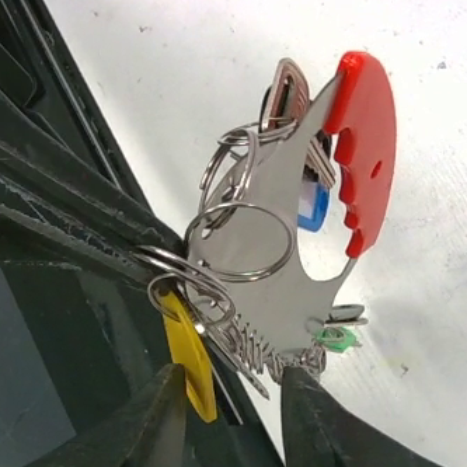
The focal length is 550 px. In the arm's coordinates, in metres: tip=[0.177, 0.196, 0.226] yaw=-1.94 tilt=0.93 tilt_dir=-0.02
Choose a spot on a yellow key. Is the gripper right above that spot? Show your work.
Yellow key: at (187, 348)
Where the gripper would land: (382, 329)
Offset right in the image ≈ -0.002 m
Offset up in the image ≈ 0.009 m (measured parallel to the ground, though from here the point appears below the landing spot)
Image right, in the arm's axes = (cos(yaw), sin(yaw)) = (cos(-1.94), sin(-1.94)) = (-0.361, -0.933)
Image up, in the arm's axes = (-sin(yaw), cos(yaw)) = (0.933, -0.361)
Move = offset right × image right + offset up × image up = -0.002 × (-0.361, -0.933) + 0.009 × (0.933, -0.361) = (0.009, -0.001) m
Goal = tip + move = (0.177, 0.196) + (0.009, -0.001) = (0.186, 0.195) m
Length of the move = √(0.009² + (-0.001)²) = 0.009 m
Lined up (within 0.02 m)? 0.009 < 0.02, so yes
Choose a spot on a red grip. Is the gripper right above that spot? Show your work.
Red grip: at (362, 114)
Where the gripper would land: (382, 329)
Offset right in the image ≈ 0.031 m (measured parallel to the ground, though from here the point appears left of the landing spot)
Offset up in the image ≈ 0.071 m
Image right, in the arm's axes = (cos(yaw), sin(yaw)) = (cos(-1.94), sin(-1.94)) = (-0.361, -0.933)
Image up, in the arm's axes = (-sin(yaw), cos(yaw)) = (0.933, -0.361)
Move = offset right × image right + offset up × image up = 0.031 × (-0.361, -0.933) + 0.071 × (0.933, -0.361) = (0.055, -0.055) m
Goal = tip + move = (0.177, 0.196) + (0.055, -0.055) = (0.232, 0.141) m
Length of the move = √(0.055² + (-0.055)²) = 0.078 m
Lined up (within 0.02 m)? 0.078 ≥ 0.02, so no
